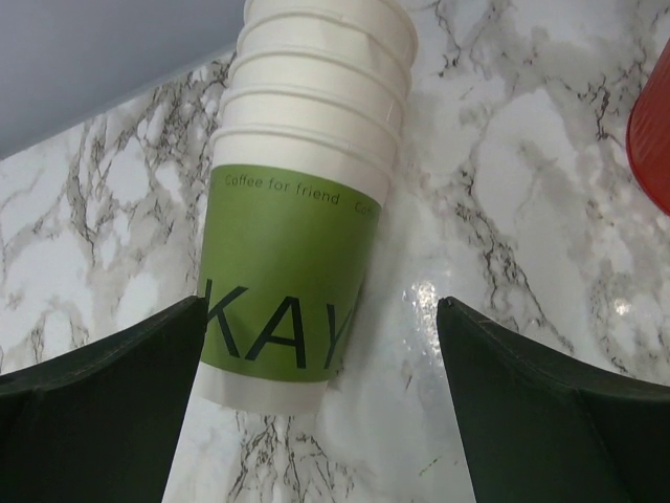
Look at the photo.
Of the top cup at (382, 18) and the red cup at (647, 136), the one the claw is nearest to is the top cup.
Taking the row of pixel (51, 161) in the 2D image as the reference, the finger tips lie below it.
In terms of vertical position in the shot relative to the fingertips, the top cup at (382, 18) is further up.
